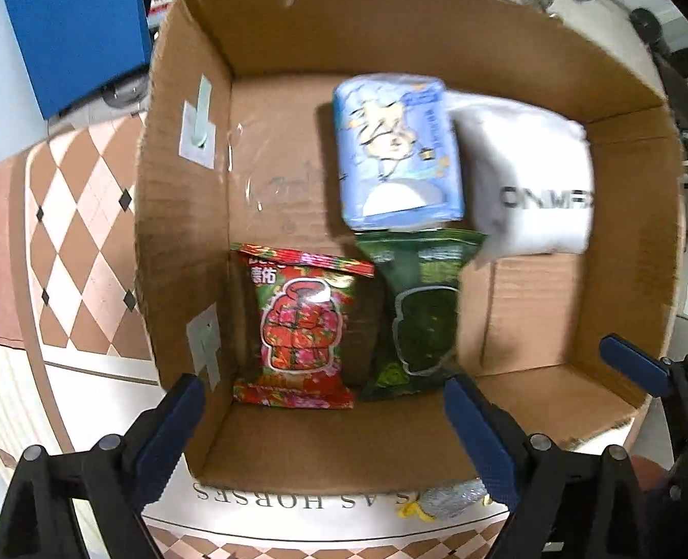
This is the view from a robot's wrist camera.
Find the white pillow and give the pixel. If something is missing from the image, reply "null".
(529,179)
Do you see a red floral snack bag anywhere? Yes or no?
Yes.
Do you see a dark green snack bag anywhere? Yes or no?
Yes.
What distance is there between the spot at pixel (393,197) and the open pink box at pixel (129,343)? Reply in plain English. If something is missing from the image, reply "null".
null
